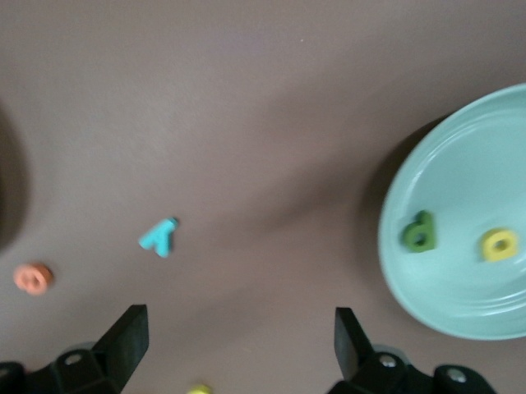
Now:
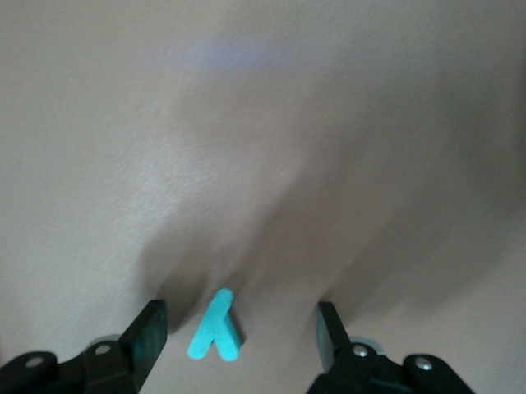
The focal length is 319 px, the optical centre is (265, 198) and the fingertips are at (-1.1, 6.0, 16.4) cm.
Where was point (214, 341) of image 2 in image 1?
[156, 244]
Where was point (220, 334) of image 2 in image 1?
[161, 242]
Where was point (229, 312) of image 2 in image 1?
[170, 235]
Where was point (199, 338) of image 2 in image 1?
[149, 238]
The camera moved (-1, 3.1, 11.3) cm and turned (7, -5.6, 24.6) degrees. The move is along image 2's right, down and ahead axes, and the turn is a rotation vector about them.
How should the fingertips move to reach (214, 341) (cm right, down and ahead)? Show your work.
Same point in image 1: (156, 244)
Lens distortion: small
With the camera's turn undone = (156, 244) rotated by (-7, 5.6, -24.6) degrees = (223, 317)
Parallax in y = 317 - 341 = -24 px
Pixels from centre = 317 - 198 = 119 px
Depth = (focal length * move down - pixels from centre * move ahead) / parallax = (319 * 3.1 - 119 * 11.3) / (-24) = (988.9 - 1344.7) / (-24) = -355.8 / (-24) = 14.8 cm
Right of the camera = (x - centre x) * depth / focal length = (214 - 265) * 14.8 / 319 = -2.4 cm
Down from the camera = (y - centre y) * depth / focal length = (341 - 198) * 14.8 / 319 = 6.6 cm
Offset = (right, down, depth) - fingertips = (-2.4, 6.6, 14.8) - (-1.1, 6.0, 16.4) = (-1.3, 0.6, -1.6) cm
Is that point where the fingertips would close? yes
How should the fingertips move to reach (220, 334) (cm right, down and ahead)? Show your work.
Same point in image 1: (161, 242)
Lens distortion: small
With the camera's turn undone = (161, 242) rotated by (-7, 5.6, -24.6) degrees = (227, 313)
Parallax in y = 313 - 334 = -21 px
Pixels from centre = 313 - 198 = 115 px
Depth = (focal length * move down - pixels from centre * move ahead) / parallax = (319 * 3.1 - 115 * 11.3) / (-21) = (988.9 - 1299.5) / (-21) = -310.6 / (-21) = 14.8 cm
Right of the camera = (x - centre x) * depth / focal length = (220 - 265) * 14.8 / 319 = -2.1 cm
Down from the camera = (y - centre y) * depth / focal length = (334 - 198) * 14.8 / 319 = 6.3 cm
Offset = (right, down, depth) - fingertips = (-2.1, 6.3, 14.8) - (-1.1, 6.0, 16.4) = (-1.0, 0.3, -1.6) cm
Is that point where the fingertips would close? yes
